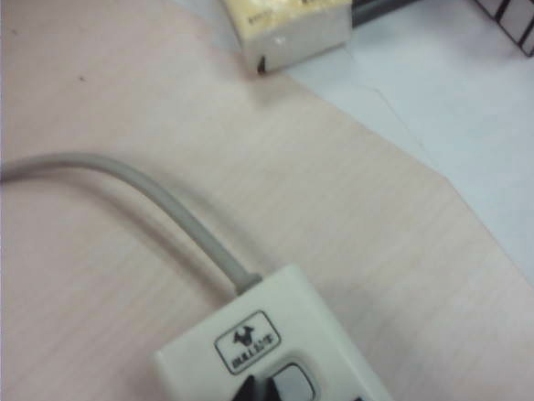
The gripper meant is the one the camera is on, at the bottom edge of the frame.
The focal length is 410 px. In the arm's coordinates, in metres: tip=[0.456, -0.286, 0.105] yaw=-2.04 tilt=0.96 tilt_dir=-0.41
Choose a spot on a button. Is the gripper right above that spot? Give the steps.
Button: at (293, 385)
Where the gripper would land: (276, 393)
Gap right in the image ≈ 0.004 m
Gap up in the image ≈ 0.002 m
Image right, in the arm's axes = (cos(yaw), sin(yaw)) = (cos(-2.04), sin(-2.04)) = (-0.452, -0.892)
Image up, in the arm's axes = (-sin(yaw), cos(yaw)) = (0.892, -0.452)
Move = gap right × image right + gap up × image up = 0.004 × (-0.452, -0.892) + 0.002 × (0.892, -0.452) = (0.000, -0.004) m
Target = tip + move = (0.456, -0.286) + (0.000, -0.004) = (0.456, -0.290) m
Distance to move = √(0.000² + (-0.004)²) = 0.004 m
Lined up (within 0.02 m)? 0.004 < 0.02, so yes
